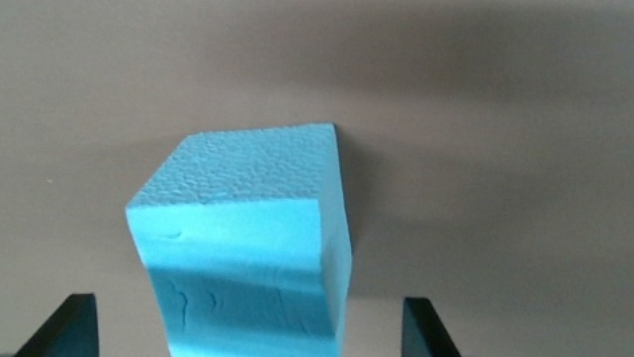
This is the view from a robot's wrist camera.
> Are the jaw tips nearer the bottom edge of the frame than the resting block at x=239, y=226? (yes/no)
Yes
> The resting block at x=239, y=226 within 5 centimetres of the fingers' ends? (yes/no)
Yes
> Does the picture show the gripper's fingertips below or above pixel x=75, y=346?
Above
